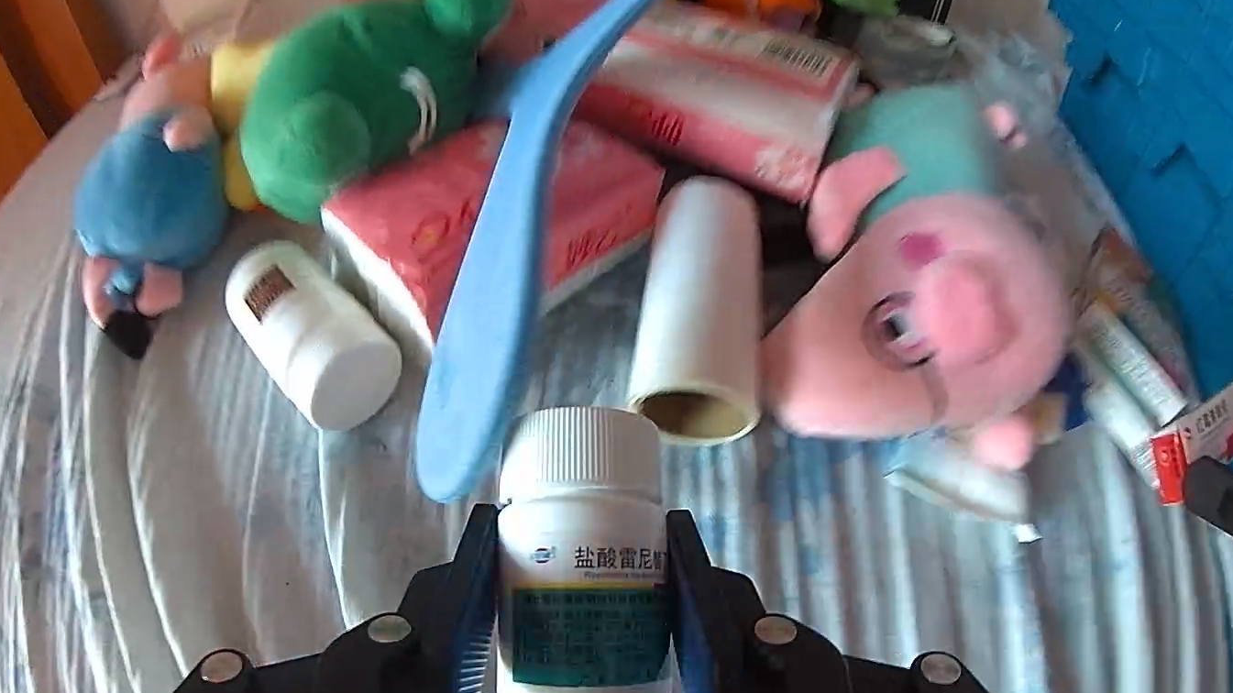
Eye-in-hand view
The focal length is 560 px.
[INFO] the white roll at (699, 320) width (centimeters): 4
[INFO] the white roll at (699, 320) distance from viewpoint (centimeters): 19
[INFO] Euclidean the green plush at (359, 100)–the white pill bottle at (579, 586) (centimeters): 17
[INFO] which farther the striped cloth at (121, 540) or the pink pig plush at (946, 311): striped cloth
[INFO] distance from camera to the green plush at (359, 100) (centimeters): 17
